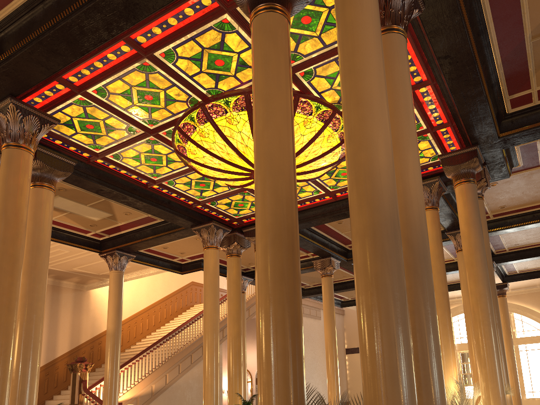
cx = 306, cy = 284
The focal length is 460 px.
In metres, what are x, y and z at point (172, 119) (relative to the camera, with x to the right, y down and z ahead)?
(-2.04, -2.47, 6.90)

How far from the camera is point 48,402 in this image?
1476 cm

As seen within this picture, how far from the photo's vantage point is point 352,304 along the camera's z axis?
21993 millimetres

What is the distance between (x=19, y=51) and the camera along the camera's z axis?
16.5ft

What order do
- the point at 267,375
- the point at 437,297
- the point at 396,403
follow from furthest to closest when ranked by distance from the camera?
1. the point at 437,297
2. the point at 267,375
3. the point at 396,403

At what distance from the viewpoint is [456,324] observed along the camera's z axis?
23864 millimetres

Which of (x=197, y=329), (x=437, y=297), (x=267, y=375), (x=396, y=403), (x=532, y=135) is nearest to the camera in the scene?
(x=396, y=403)

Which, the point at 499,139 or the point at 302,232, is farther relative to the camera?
the point at 302,232

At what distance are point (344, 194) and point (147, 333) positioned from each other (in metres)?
12.3

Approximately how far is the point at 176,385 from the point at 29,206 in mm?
9123

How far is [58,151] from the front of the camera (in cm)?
745

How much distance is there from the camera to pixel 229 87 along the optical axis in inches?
246

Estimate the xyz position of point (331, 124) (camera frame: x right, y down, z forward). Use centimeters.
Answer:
(36, -241, 690)

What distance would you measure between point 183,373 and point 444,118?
11.5 m

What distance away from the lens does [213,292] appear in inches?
398

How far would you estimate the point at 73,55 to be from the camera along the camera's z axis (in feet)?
16.8

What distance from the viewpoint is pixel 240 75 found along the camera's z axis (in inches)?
237

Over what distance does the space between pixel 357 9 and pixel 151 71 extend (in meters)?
3.41

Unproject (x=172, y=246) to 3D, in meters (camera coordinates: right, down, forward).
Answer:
(-3.71, -1.05, 12.66)

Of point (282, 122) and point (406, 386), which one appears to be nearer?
point (406, 386)

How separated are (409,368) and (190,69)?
4.90 m

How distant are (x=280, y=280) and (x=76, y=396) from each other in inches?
408

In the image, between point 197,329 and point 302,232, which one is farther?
point 197,329
